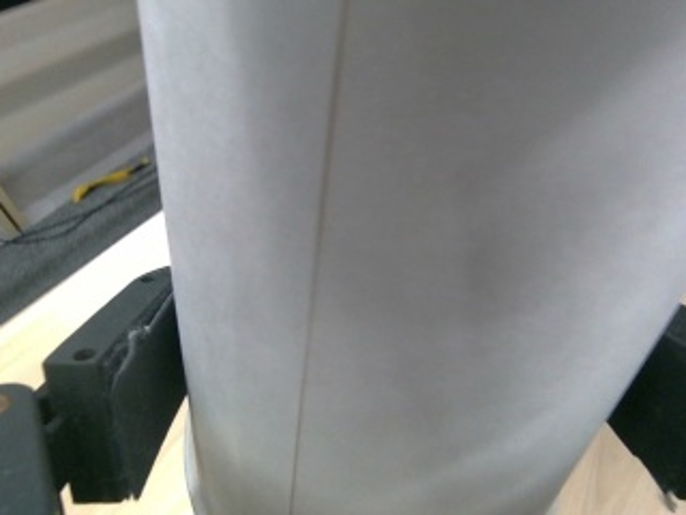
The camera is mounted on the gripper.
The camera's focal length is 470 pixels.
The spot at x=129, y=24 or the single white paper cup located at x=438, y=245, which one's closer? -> The single white paper cup located at x=438, y=245.
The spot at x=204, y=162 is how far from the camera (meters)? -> 0.051 m.
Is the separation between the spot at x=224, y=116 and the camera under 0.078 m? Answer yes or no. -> Yes.
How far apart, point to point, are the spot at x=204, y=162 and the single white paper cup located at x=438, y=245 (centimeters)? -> 2.7 cm.
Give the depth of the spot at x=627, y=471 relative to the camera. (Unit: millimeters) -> 370 mm.
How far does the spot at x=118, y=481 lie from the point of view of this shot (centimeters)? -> 6.2 cm.
